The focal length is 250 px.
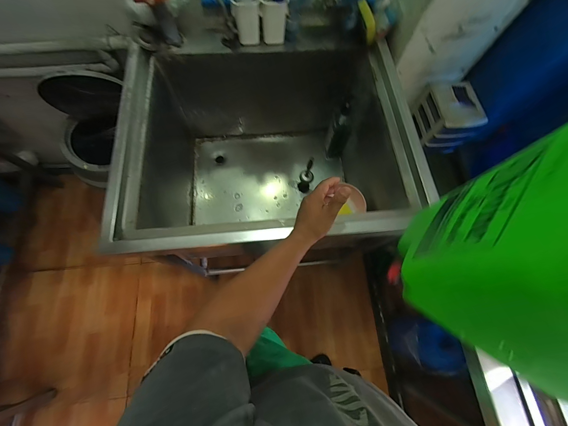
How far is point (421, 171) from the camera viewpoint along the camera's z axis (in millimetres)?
575

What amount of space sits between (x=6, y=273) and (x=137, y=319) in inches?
28.04

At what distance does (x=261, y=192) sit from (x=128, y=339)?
3.394 ft

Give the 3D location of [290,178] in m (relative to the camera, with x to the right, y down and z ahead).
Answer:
(0.027, -0.143, 1.035)

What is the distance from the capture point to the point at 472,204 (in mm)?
259

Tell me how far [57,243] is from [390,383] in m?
2.055

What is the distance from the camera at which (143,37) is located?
2.291 feet

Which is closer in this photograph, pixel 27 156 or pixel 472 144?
pixel 472 144

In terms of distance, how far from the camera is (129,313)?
51.14 inches

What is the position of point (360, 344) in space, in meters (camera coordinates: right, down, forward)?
(0.396, 0.685, 1.277)

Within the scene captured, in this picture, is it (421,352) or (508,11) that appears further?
(421,352)

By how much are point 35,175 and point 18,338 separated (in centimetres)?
86.5

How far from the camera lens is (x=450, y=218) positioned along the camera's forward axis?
0.946 feet

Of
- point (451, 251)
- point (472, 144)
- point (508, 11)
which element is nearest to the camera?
point (451, 251)

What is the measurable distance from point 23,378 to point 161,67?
1.559 meters

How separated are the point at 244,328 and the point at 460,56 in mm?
926

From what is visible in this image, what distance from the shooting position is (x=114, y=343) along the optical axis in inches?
48.64

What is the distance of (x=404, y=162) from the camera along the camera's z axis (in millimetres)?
613

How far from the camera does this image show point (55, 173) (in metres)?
1.488

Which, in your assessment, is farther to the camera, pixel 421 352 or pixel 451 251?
pixel 421 352

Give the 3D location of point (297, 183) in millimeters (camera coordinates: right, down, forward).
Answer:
(56, -122, 1027)

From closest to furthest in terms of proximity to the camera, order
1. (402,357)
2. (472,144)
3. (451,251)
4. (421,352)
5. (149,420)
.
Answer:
1. (149,420)
2. (451,251)
3. (472,144)
4. (421,352)
5. (402,357)

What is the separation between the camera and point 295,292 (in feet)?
4.312
